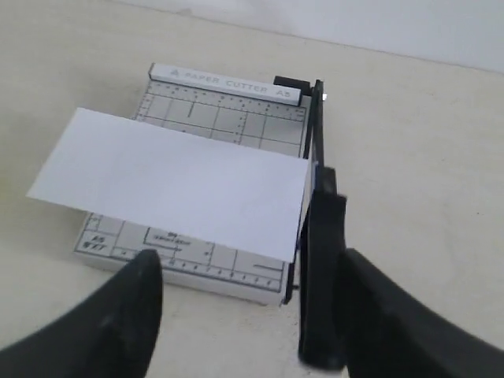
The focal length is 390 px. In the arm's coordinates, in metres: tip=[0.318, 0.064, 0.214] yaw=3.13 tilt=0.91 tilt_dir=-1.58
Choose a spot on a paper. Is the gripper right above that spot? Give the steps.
Paper: at (173, 181)
Going straight down, the gripper lands at: (244, 361)
Offset right in the picture ≈ -0.068 m
Offset up in the picture ≈ 0.145 m
Picture right, in the arm's axes = (cos(yaw), sin(yaw)) = (cos(3.13), sin(3.13)) = (-1.000, 0.012)
Picture up, in the arm's axes = (-sin(yaw), cos(yaw)) = (-0.012, -1.000)
Move = offset right × picture right + offset up × picture up = -0.068 × (-1.000, 0.012) + 0.145 × (-0.012, -1.000) = (0.066, -0.146) m
New position = tip + move = (0.318, 0.064) + (0.066, -0.146) = (0.384, -0.082) m
Length of the move = √(0.066² + (-0.146)²) = 0.160 m
Lined up (within 0.02 m)? 0.160 ≥ 0.02, so no
